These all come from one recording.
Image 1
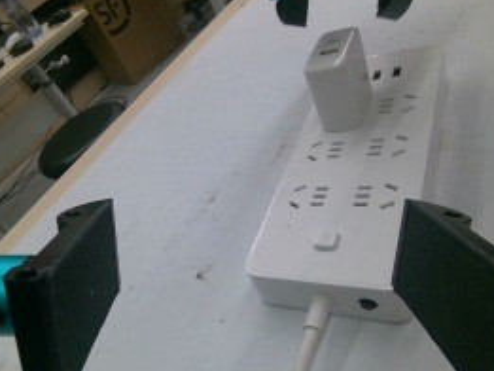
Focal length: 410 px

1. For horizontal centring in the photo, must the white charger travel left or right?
left
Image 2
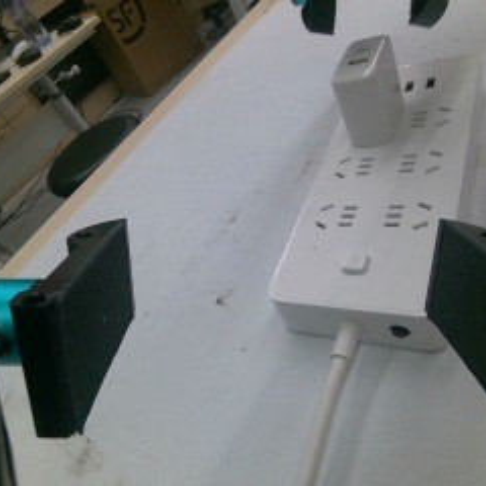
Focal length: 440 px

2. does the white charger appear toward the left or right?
right
